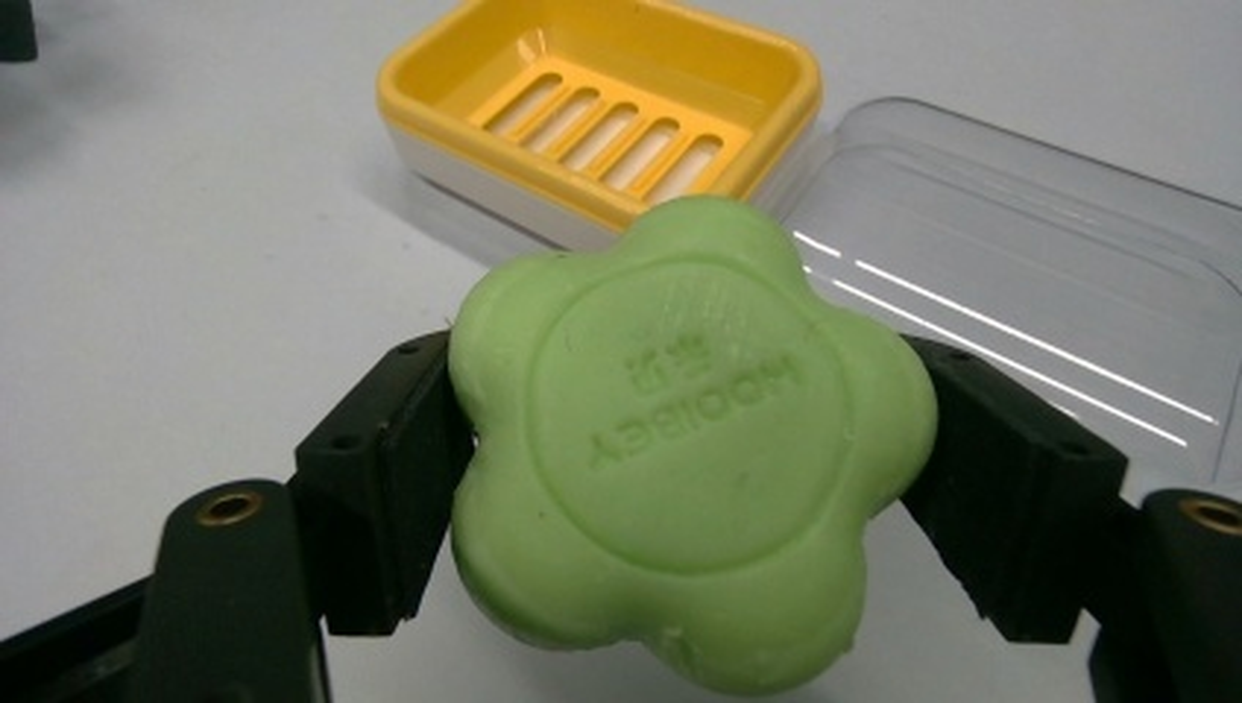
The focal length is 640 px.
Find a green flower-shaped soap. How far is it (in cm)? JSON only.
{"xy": [701, 411], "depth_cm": 6.9}
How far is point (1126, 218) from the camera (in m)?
0.20
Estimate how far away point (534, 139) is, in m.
0.23
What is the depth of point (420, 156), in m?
0.21
